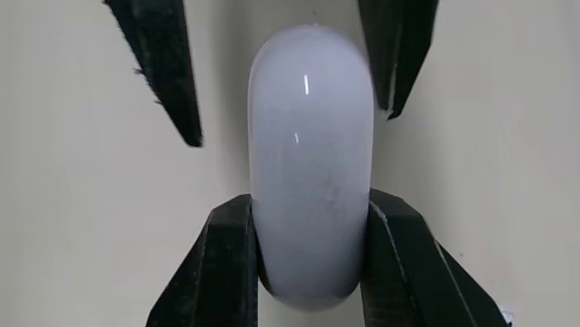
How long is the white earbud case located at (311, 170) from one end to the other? Approx. 50 millimetres.
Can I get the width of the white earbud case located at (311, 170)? Approx. 20 millimetres.
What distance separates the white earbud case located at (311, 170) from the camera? Approx. 73 millimetres.
